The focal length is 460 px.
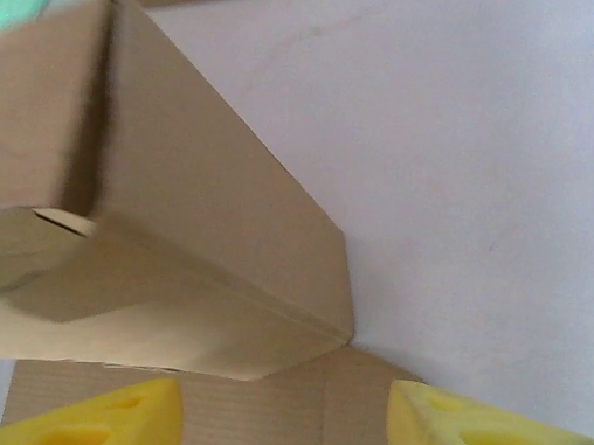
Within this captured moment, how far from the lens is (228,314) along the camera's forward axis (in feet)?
0.42

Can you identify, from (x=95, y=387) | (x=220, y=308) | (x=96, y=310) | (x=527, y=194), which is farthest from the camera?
(x=95, y=387)

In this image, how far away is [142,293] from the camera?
101 millimetres

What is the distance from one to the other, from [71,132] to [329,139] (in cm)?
17.5

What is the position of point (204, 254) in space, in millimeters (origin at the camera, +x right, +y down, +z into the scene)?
(-20, 7, 100)

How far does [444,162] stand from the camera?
0.21 meters

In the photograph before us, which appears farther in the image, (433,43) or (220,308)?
(433,43)

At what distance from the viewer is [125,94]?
0.08m

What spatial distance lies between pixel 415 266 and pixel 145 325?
12.6 cm

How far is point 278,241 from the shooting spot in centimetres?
14.2

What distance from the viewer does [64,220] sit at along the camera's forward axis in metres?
0.08

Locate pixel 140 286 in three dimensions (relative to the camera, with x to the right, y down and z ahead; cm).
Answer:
(-3.4, 1.4, 9.8)

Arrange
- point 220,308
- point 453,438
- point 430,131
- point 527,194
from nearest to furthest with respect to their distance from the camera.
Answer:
point 453,438
point 220,308
point 527,194
point 430,131

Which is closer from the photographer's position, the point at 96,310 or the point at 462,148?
the point at 96,310

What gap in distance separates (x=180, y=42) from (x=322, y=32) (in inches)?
4.26

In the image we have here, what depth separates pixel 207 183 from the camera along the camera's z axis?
0.355ft

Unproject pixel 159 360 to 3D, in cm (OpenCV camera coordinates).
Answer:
(-4.4, 4.4, 14.3)

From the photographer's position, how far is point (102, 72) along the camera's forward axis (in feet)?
0.28

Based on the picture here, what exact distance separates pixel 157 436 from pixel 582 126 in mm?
202

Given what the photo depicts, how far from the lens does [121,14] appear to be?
0.295 feet

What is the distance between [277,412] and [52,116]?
6.39 inches

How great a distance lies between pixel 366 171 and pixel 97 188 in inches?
6.36

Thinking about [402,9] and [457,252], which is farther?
[402,9]
